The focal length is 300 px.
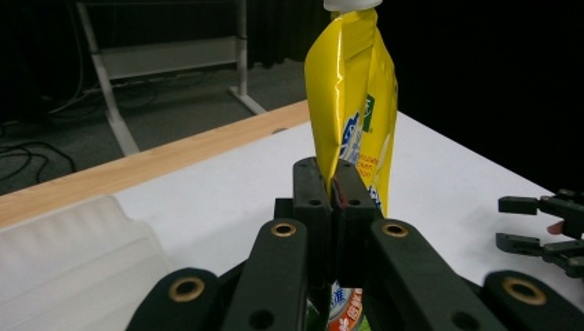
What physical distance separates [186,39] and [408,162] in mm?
1523

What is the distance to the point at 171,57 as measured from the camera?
5.152ft

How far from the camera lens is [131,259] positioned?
0.28 metres

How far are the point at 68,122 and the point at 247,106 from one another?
3.142ft

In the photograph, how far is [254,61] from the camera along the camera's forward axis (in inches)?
88.89

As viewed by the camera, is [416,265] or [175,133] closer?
[416,265]

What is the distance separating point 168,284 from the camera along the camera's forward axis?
0.06 metres

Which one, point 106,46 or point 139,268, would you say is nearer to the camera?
point 139,268

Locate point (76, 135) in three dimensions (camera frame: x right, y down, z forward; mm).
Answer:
(-1080, -150, 1484)

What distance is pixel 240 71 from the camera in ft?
5.90

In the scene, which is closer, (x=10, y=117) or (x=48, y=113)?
(x=10, y=117)

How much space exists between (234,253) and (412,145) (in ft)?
1.22

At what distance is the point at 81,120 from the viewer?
62.32 inches

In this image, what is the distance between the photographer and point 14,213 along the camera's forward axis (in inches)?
14.41

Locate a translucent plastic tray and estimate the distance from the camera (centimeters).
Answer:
(68, 254), 26.2 centimeters

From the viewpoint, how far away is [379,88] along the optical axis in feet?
0.47

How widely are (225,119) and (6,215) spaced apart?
140.3 cm

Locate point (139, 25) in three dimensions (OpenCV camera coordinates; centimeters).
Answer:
(-74.6, -68.6, 145.1)
